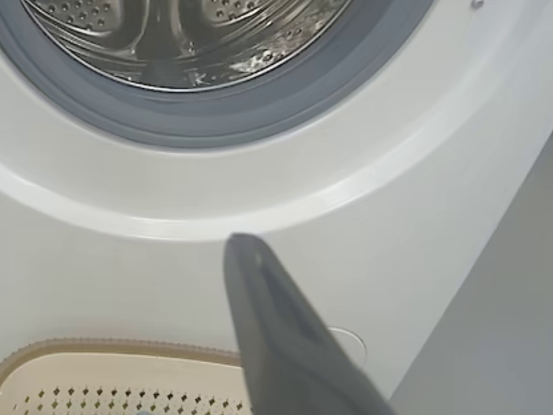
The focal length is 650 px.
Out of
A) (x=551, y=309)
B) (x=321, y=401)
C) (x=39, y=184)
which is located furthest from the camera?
(x=551, y=309)

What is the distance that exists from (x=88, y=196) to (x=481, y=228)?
31.8 centimetres

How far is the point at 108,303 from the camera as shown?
553mm

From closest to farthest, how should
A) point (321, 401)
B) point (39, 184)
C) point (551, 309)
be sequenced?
point (321, 401), point (39, 184), point (551, 309)

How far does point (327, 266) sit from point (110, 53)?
0.251 m

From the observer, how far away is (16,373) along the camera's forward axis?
487mm

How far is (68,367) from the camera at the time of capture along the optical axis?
1.718 feet

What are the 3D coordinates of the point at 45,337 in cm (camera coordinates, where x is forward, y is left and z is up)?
(56.1, 19.8, -11.6)

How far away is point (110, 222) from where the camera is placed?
0.509 m

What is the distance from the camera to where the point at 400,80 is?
506 mm

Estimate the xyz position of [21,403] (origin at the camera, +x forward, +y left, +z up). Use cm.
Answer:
(50.9, 19.8, -15.8)

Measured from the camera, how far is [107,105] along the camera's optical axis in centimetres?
46.1

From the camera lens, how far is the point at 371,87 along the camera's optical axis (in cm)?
50.4

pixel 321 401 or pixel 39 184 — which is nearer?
pixel 321 401

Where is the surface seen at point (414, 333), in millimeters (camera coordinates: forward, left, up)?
(662, -120, -113)

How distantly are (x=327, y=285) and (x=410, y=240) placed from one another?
7.7 cm

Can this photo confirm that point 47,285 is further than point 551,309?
No

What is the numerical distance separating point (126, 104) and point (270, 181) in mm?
132

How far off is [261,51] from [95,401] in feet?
1.038

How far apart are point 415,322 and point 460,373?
21.8 centimetres

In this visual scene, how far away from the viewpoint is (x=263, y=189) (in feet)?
1.760

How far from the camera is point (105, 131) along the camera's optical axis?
47.0 centimetres
